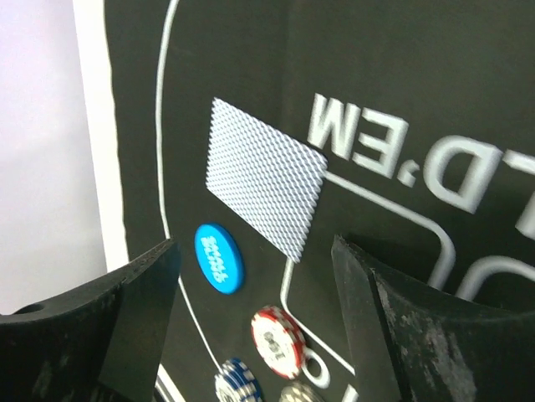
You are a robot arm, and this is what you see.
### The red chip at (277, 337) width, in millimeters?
41 millimeters

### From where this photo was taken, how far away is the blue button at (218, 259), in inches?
8.9 inches

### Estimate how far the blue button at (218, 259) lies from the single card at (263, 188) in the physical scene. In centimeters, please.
7.2 centimeters

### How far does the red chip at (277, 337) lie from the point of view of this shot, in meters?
0.188 meters

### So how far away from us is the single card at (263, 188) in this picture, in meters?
0.180 meters

